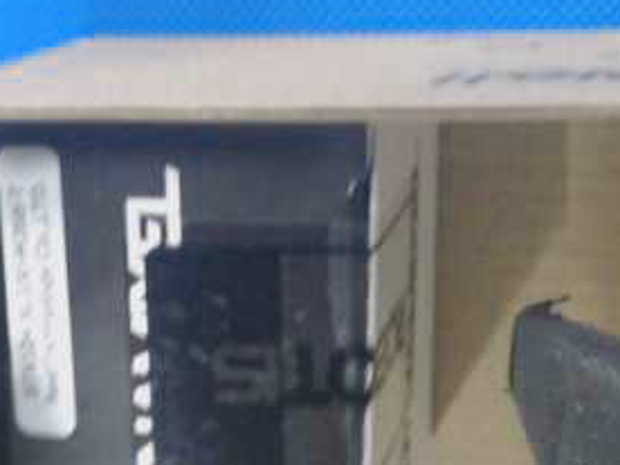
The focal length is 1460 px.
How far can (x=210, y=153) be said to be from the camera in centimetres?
15.3

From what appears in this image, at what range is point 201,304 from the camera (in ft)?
0.518

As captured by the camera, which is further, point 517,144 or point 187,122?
point 517,144

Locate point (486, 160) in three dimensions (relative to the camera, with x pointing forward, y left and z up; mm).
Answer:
(206, -24, 10)

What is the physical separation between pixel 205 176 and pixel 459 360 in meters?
0.072

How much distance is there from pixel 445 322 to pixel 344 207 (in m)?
0.064

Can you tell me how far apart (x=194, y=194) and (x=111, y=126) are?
1.1cm

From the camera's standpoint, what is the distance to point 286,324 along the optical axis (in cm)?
15.7

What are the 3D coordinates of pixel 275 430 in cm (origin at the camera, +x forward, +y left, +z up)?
(16.0, 0.4, -2.2)

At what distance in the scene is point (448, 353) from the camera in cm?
21.4

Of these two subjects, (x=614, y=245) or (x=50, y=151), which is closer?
(x=50, y=151)

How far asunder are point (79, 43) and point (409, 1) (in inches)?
1.84

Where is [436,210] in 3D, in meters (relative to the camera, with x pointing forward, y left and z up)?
(0.206, -0.018, 0.003)

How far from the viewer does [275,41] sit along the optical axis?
20.3cm

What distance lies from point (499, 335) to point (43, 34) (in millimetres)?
80

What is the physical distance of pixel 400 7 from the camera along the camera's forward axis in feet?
0.670

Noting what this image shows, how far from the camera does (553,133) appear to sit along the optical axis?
0.203m

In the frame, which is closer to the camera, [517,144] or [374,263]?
[374,263]

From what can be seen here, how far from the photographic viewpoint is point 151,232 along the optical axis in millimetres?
157

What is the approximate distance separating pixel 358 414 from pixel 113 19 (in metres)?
0.082

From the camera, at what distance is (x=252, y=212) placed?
15.4 cm
